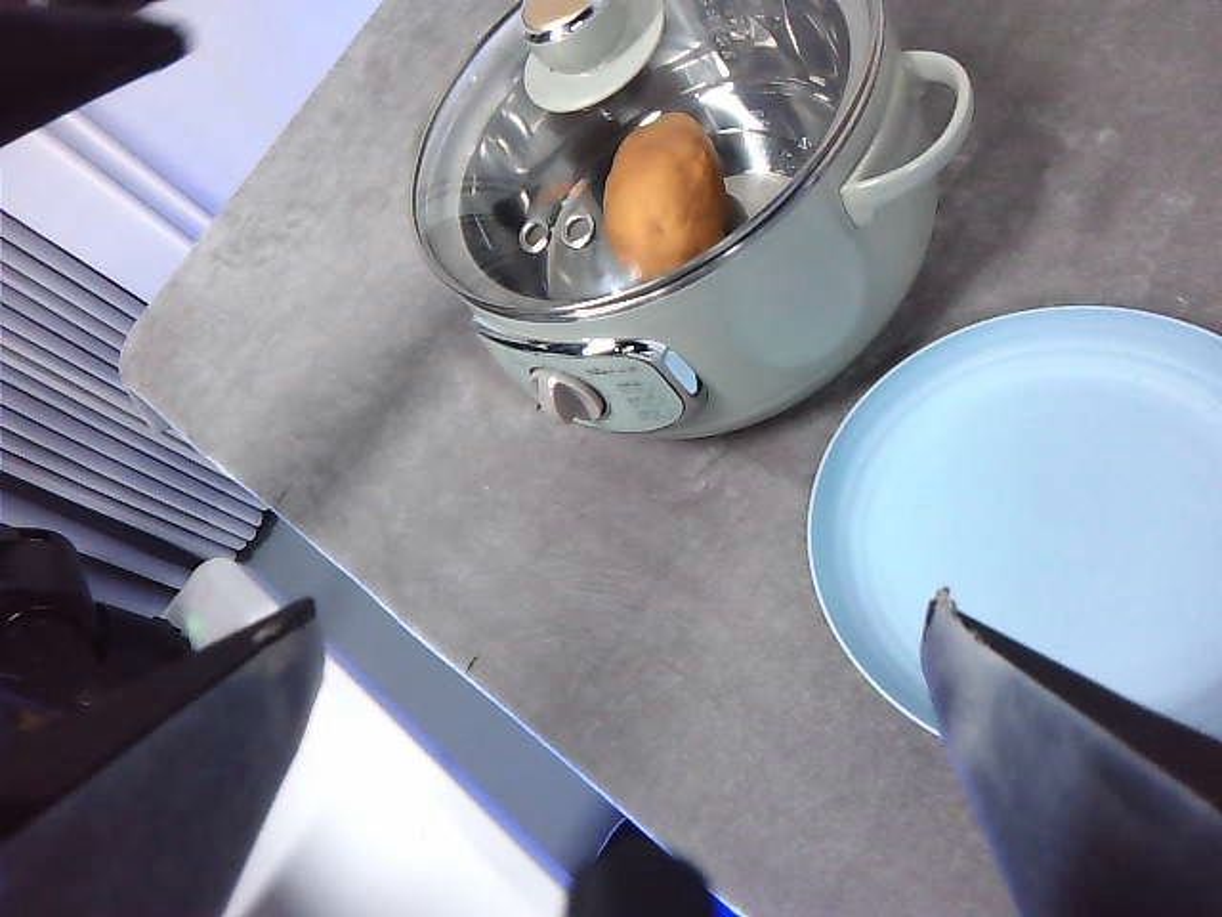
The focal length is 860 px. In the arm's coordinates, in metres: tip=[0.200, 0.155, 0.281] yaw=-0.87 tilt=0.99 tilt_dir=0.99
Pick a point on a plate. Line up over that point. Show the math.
Plate: pixel (1051, 497)
Spot straight below the gripper: (893, 853)
Gap right in the picture ≈ 0.091 m
Gap up in the picture ≈ 0.135 m
Picture right, in the arm's axes = (cos(yaw), sin(yaw)) = (cos(-0.87), sin(-0.87)) = (0.645, -0.764)
Picture up, in the arm's axes = (-sin(yaw), cos(yaw)) = (0.764, 0.645)
Move = gap right · picture right + gap up · picture up = 0.091 · (0.645, -0.764) + 0.135 · (0.764, 0.645) = (0.162, 0.018) m
New position = tip + move = (0.200, 0.155) + (0.162, 0.018) = (0.362, 0.173) m
Length of the move = √(0.162² + 0.018²) = 0.163 m
Lined up already (within 0.02 m)? 0.163 ≥ 0.02, so no
